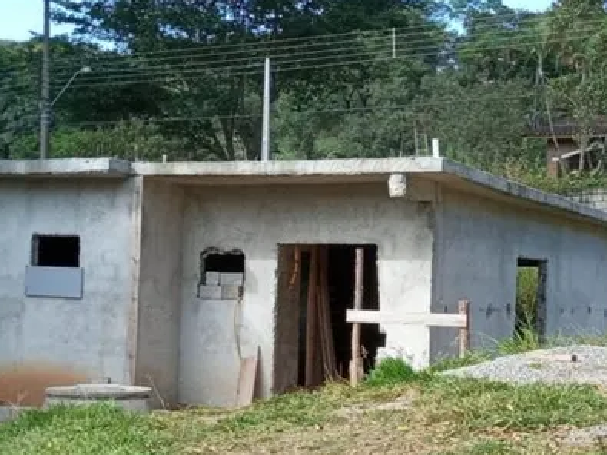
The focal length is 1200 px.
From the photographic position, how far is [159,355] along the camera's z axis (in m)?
13.2

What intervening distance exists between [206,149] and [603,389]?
22172mm

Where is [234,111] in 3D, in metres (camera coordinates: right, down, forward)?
(-1.61, -2.71, 28.59)

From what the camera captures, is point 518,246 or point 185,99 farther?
point 185,99

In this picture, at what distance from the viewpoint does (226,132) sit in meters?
29.3

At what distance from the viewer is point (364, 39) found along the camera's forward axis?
1092 inches

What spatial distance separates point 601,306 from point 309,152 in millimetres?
14891

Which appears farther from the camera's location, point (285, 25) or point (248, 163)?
point (285, 25)

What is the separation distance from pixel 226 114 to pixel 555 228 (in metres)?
14.2

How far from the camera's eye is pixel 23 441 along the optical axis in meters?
7.96

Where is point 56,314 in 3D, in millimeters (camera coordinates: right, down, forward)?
(-2741, 969, 13450)

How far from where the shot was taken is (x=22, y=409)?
1100 centimetres

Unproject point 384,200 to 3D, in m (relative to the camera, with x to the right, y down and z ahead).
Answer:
(0.84, -0.27, 12.35)

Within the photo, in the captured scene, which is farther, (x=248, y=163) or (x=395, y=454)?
(x=248, y=163)

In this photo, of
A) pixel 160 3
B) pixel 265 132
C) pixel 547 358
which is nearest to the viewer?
pixel 547 358

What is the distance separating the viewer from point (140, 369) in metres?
12.9

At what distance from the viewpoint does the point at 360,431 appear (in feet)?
24.3

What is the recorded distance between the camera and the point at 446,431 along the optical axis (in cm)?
700

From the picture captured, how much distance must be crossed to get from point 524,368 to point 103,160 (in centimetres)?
551

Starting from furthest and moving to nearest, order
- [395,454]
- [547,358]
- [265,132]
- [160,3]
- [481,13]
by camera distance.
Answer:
[481,13]
[160,3]
[265,132]
[547,358]
[395,454]

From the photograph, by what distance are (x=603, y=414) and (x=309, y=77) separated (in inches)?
847

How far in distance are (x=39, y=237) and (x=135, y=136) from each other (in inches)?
589

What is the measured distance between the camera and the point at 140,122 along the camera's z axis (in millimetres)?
28741
